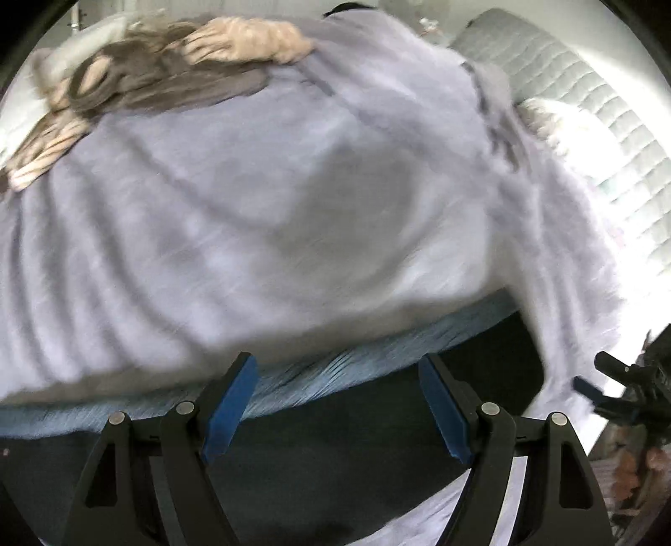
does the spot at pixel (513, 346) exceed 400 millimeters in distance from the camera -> No.
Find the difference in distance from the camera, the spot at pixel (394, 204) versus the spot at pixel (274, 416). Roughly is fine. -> Along the depth axis, the spot at pixel (394, 204) lies beyond the spot at pixel (274, 416) by 125 millimeters.
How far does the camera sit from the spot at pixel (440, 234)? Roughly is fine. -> The spot at pixel (440, 234) is at a depth of 292 millimeters.
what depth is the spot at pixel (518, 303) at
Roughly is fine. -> The distance between the lens and the spot at pixel (518, 303) is 290 millimeters.
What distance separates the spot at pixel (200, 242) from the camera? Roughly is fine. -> The photo places the spot at pixel (200, 242) at a depth of 212 millimeters.
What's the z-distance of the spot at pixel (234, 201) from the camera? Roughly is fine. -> The spot at pixel (234, 201) is at a depth of 236 millimeters.
